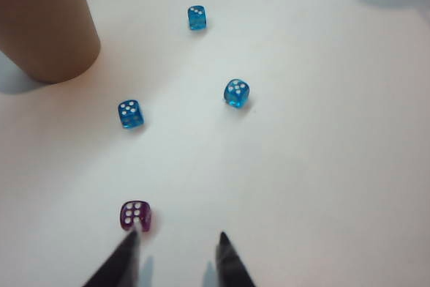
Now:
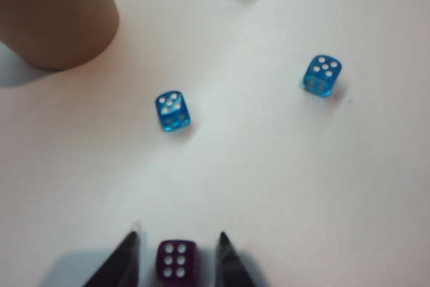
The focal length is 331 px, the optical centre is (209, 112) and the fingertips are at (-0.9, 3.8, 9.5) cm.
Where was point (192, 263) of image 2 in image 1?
[144, 214]
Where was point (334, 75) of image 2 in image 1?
[241, 93]
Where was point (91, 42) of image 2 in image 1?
[76, 62]
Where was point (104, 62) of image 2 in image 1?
[87, 78]
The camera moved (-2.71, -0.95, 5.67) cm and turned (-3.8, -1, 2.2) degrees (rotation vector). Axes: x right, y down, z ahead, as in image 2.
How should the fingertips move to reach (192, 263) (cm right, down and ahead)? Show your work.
Match in image 1: (144, 214)
Lens distortion: small
Corrected for the turn = (144, 214) rotated by (3.8, 1, -2.2) degrees = (155, 192)
Shift in y = 192 − 263 = -71 px
Pixels from centre = 192 − 112 = 80 px
Depth = (focal length × move down − pixels from centre × move ahead) / shift = (331 × (-0.95) − 80 × 5.67) / (-71) = (-314.45 − 453.6) / (-71) = -768.05 / (-71) = 10.8 cm
Right of the camera = (x − centre x) × depth / focal length = (192 − 209) × 10.8 / 331 = -0.6 cm
Down from the camera = (y − centre y) × depth / focal length = (263 − 112) × 10.8 / 331 = 4.9 cm
From the fingertips = (right, down, depth) − fingertips = (-0.6, 4.9, 10.8) − (-0.9, 3.8, 9.5) = (0.3, 1.1, 1.3) cm
Between the fingers? maybe
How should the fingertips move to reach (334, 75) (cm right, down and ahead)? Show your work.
Match in image 1: (241, 93)
Lens distortion: small
Corrected for the turn = (241, 93) rotated by (3.8, 1, -2.2) degrees = (246, 69)
Shift in x = 246 − 334 = -88 px
Pixels from centre = 246 − 209 = 37 px
Depth = (focal length × move right − pixels from centre × move ahead) / shift = (331 × (-2.71) − 37 × 5.67) / (-88) = (-897.01 − 209.79) / (-88) = -1106.8 / (-88) = 12.6 cm
Right of the camera = (x − centre x) × depth / focal length = (334 − 209) × 12.6 / 331 = 4.8 cm
Down from the camera = (y − centre y) × depth / focal length = (75 − 112) × 12.6 / 331 = -1.4 cm
From the fingertips = (right, down, depth) − fingertips = (4.8, -1.4, 12.6) − (-0.9, 3.8, 9.5) = (5.7, -5.2, 3.1) cm
Between the fingers? no
